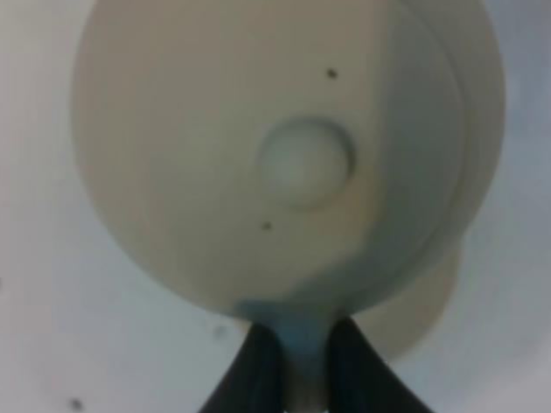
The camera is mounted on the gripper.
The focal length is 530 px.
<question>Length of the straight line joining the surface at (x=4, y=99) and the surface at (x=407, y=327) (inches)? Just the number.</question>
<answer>7.9</answer>
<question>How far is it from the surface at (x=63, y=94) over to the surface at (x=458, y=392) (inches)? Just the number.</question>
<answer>9.4</answer>
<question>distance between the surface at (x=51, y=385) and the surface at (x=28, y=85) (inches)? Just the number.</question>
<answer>5.1</answer>
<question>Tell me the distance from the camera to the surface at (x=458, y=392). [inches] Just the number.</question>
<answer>11.1</answer>
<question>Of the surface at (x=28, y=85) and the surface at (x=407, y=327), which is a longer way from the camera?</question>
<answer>surface at (x=407, y=327)</answer>
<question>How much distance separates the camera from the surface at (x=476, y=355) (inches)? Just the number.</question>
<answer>10.9</answer>
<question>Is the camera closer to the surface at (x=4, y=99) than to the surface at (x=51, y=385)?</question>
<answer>Yes</answer>
